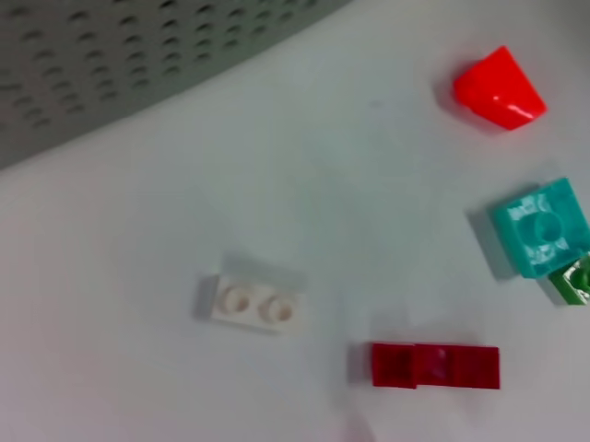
Input: How much jaw opening does the dark red block near (433, 364) require?
Output: Approximately 1.5 cm
Input: How far off is the white block near (253, 304) from the dark red block near (433, 364)?
Output: Approximately 7.4 cm
Input: How long do you think the dark red block near (433, 364) is?
Output: Approximately 3.2 cm
